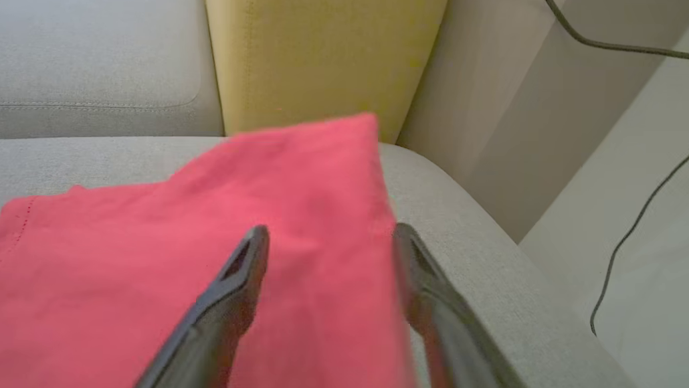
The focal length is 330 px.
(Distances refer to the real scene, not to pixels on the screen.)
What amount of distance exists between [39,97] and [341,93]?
0.414 metres

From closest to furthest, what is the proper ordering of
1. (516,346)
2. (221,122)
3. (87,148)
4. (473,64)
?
(516,346), (87,148), (473,64), (221,122)

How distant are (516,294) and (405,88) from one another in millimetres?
299

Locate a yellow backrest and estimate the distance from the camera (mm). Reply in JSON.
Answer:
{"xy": [325, 26], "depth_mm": 368}

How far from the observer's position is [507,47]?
34.8 cm

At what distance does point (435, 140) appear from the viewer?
18.18 inches

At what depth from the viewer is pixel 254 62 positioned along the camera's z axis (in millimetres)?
383

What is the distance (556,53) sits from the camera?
0.323m

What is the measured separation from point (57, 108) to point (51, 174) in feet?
0.739

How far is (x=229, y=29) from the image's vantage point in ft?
1.213

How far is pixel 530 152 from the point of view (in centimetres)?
40.8

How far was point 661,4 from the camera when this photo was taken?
1.027ft

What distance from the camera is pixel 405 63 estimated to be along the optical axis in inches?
16.99

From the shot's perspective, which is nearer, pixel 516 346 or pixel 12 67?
pixel 516 346

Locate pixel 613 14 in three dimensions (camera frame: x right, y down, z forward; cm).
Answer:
(25.5, -17.0, 30.8)

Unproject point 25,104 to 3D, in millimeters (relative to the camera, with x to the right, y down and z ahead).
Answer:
(-432, -121, 400)

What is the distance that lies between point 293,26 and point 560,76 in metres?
0.289

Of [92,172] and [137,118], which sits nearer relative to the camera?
[92,172]
